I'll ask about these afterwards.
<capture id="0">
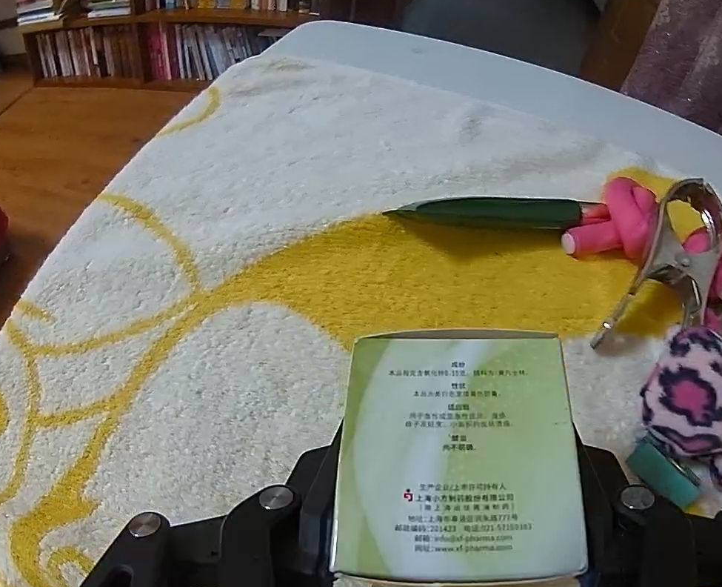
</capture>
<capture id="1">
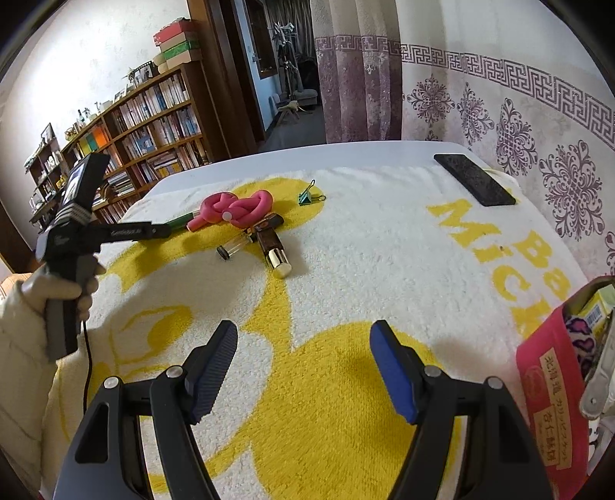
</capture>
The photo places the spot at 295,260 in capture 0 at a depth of 0.20 m.
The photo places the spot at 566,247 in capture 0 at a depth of 0.22 m.
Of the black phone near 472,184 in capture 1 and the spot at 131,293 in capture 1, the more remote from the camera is the black phone near 472,184 in capture 1.
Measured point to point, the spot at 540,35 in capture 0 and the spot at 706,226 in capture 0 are 2.77 m apart.
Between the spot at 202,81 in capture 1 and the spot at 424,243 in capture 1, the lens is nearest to the spot at 424,243 in capture 1.
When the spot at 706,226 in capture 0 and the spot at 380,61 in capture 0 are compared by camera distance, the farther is the spot at 380,61 in capture 0.
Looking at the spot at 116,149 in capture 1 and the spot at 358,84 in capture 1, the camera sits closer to the spot at 358,84 in capture 1.
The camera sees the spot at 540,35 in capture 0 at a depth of 2.31 m.
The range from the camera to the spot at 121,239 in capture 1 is 0.19 m.
